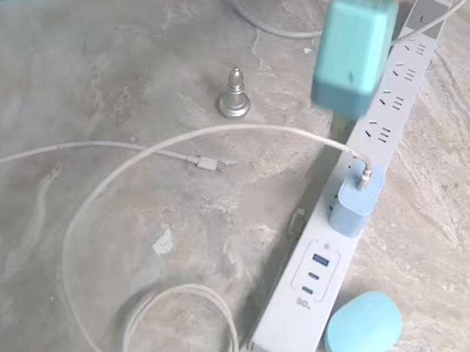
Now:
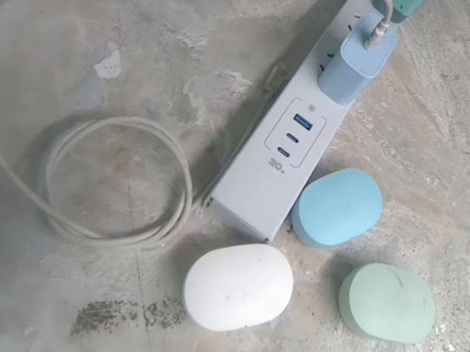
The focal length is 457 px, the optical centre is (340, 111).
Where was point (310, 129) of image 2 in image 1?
[328, 265]
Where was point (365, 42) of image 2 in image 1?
[358, 185]
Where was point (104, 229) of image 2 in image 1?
out of view
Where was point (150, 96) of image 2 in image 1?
[197, 261]
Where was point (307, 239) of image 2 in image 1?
out of view
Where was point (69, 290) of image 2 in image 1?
out of view
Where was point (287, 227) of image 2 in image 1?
out of view
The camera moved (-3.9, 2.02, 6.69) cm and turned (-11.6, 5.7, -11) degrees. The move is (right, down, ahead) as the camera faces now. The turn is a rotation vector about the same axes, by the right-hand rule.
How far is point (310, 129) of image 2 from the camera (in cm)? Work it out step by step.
In image 1: (328, 265)
Lens distortion: small, but non-square pixels can throw off triangulation
Estimated depth ≈ 29.0 cm
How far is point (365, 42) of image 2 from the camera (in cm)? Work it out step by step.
In image 1: (358, 185)
Lens distortion: small
Corrected for the turn = (358, 185) rotated by (11.6, -5.7, 11) degrees = (307, 90)
Parallax in x = 307 − 365 = -58 px
Pixels from centre = 307 − 340 = -33 px
Depth = (focal length × move right − pixels from centre × move ahead) ÷ parallax = (457 × (-3.9) − (-33) × 6.69) ÷ (-58) = (-1782.3 − (-220.77)) ÷ (-58) = -1561.53 ÷ (-58) = 26.9 cm
